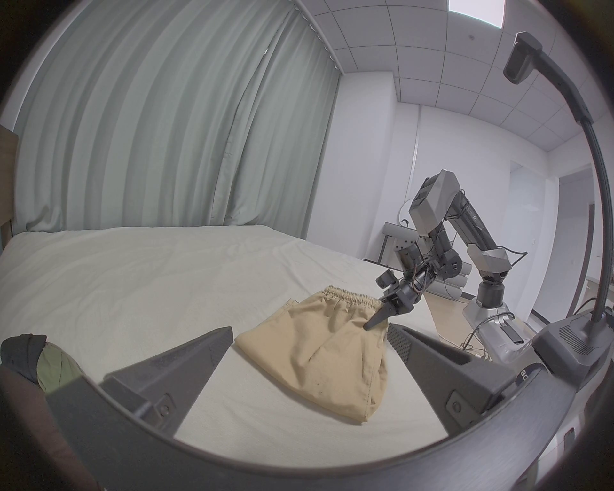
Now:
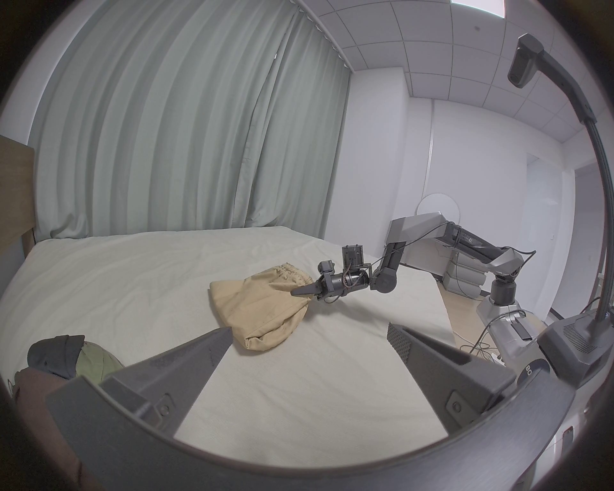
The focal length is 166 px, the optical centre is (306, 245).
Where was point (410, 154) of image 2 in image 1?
[395, 158]
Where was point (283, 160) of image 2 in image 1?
[267, 158]
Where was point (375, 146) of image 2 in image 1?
[360, 149]
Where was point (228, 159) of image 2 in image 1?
[209, 154]
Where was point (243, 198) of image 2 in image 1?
[222, 195]
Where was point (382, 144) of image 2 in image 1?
[367, 146]
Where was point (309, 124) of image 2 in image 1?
[295, 123]
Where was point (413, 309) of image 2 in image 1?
hidden
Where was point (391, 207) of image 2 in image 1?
[374, 210]
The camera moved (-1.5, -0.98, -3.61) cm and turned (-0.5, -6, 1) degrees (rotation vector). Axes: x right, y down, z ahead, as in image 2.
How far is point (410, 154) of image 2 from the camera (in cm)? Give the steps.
Same point in image 1: (395, 158)
Lens distortion: too large to triangulate
Depth: about 216.3 cm
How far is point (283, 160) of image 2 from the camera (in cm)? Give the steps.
Same point in image 1: (267, 158)
Lens distortion: too large to triangulate
Depth: about 146.0 cm
